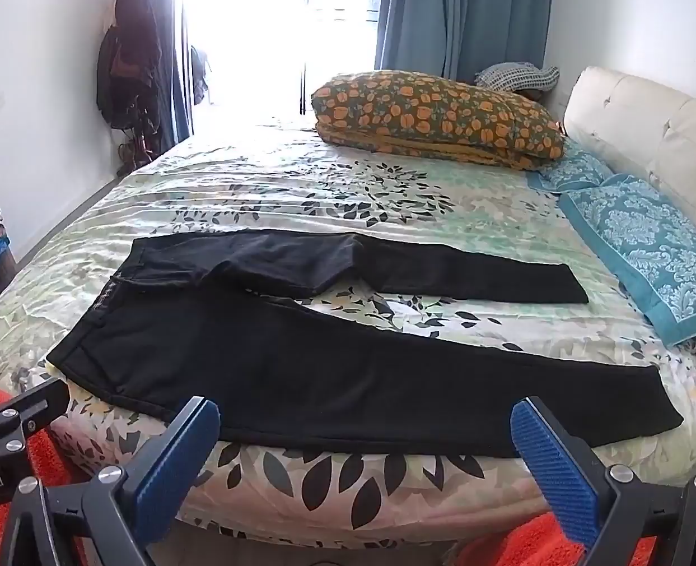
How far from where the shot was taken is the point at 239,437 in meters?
0.324

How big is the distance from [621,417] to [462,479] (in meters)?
0.258

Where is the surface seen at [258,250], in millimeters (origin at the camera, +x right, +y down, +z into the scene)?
(-153, -57, 580)

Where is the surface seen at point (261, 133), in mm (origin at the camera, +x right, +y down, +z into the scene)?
(-378, -653, 1369)

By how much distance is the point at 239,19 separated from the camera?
94.39 inches

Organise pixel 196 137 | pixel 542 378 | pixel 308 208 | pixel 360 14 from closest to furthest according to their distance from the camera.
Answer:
pixel 542 378 → pixel 308 208 → pixel 196 137 → pixel 360 14

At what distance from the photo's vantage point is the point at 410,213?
83.4 centimetres

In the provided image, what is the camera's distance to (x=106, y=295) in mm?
494

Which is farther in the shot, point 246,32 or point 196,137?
point 246,32

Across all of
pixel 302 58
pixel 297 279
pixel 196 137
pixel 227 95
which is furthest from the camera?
pixel 227 95

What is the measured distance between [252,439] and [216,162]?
0.987m

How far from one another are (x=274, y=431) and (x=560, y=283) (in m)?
0.588

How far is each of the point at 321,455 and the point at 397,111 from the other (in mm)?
1091

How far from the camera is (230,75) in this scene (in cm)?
283.6

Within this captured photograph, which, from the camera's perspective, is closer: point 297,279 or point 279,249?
point 297,279

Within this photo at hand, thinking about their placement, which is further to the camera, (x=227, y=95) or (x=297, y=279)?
(x=227, y=95)

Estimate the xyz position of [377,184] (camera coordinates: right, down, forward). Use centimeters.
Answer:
(8.3, -28.1, 95.7)

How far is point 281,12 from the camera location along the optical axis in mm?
2270

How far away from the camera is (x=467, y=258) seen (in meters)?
0.649

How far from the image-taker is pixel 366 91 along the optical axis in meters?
1.060

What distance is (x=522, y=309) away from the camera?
53.6 centimetres

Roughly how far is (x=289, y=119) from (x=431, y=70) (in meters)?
1.158

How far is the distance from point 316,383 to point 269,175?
737mm
